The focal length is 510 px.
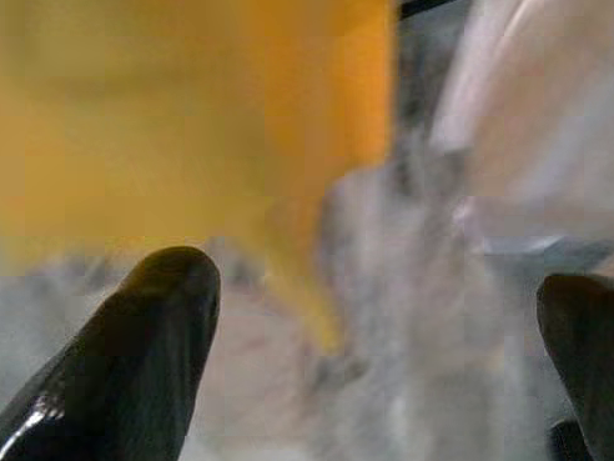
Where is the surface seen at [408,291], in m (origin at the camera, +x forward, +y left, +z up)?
(0.702, -0.144, -0.087)

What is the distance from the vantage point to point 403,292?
2.303 ft

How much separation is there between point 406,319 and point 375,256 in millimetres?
101

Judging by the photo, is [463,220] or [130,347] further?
[463,220]

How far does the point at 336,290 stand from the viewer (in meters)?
0.721

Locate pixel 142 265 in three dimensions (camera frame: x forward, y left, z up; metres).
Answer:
(0.089, 0.028, -0.006)

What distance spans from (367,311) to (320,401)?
139mm

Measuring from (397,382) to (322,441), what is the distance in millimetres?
126

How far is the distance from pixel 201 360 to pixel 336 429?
61.8cm

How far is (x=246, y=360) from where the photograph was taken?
2.342ft

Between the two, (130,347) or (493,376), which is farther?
(493,376)

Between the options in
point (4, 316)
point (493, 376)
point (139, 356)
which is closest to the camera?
point (139, 356)

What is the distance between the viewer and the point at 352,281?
721mm

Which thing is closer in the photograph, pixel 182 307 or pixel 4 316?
pixel 182 307

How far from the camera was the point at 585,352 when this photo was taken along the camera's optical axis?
0.080m

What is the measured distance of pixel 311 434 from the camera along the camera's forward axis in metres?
0.664

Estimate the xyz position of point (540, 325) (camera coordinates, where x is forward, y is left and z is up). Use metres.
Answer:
(0.099, -0.048, -0.019)

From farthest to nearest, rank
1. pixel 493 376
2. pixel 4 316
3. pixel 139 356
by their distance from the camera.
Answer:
pixel 4 316, pixel 493 376, pixel 139 356

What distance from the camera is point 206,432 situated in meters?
0.691

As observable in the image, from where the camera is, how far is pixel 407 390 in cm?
66.0

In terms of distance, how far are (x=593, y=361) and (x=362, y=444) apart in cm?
62.8

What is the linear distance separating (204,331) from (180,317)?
0.015m

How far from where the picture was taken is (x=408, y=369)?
2.193ft
